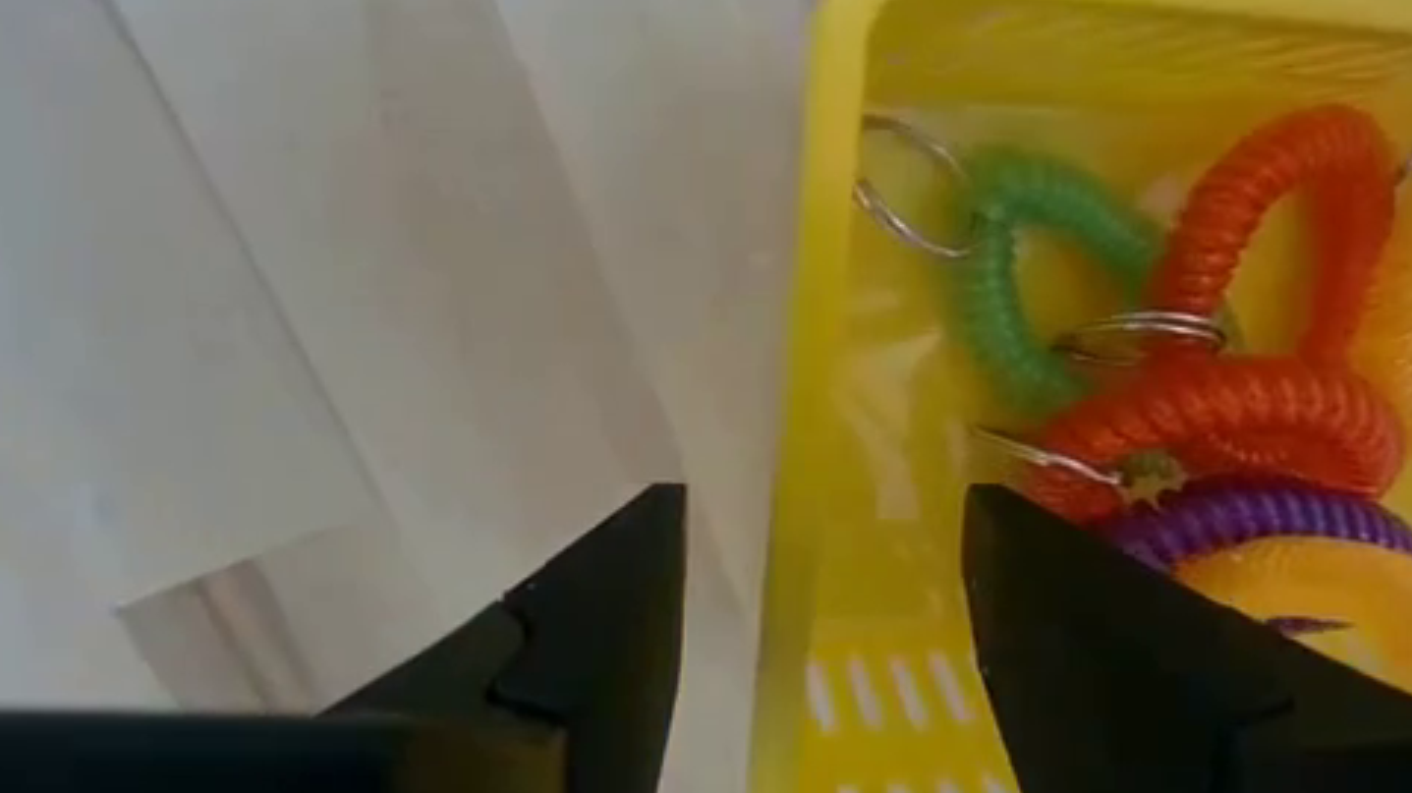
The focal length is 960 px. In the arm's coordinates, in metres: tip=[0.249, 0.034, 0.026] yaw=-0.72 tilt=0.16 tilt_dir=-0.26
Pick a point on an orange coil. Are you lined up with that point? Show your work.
Orange coil: pixel (1354, 585)
Spot straight below the gripper: (767, 406)
Offset right in the picture ≈ 0.074 m
Offset up in the picture ≈ -0.016 m
Picture right, in the arm's axes = (cos(yaw), sin(yaw)) = (cos(-0.72), sin(-0.72)) = (0.752, -0.659)
Picture up, in the arm's axes = (-sin(yaw), cos(yaw)) = (0.659, 0.752)
Move = offset right · picture right + offset up · picture up = 0.074 · (0.752, -0.659) + (-0.016) · (0.659, 0.752) = (0.045, -0.061) m
Goal = tip + move = (0.249, 0.034) + (0.045, -0.061) = (0.294, -0.027) m
Length of the move = √(0.045² + (-0.061)²) = 0.076 m
Lined up (within 0.02 m)? 0.076 ≥ 0.02, so no
